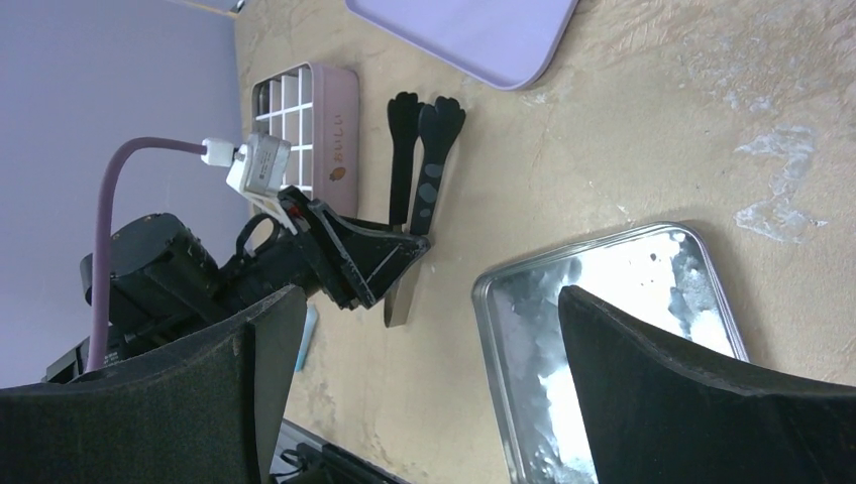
### Say left or right: where is the gripper relative to the purple tray located at 495,37 in the picture?
left

### If the robot picked up the silver tin located at 643,267, would it need to carry it left or right to reach the purple tray located at 495,37?
left

### On screen, relative to the silver tin located at 643,267, is the purple tray located at 495,37 up or down?
up

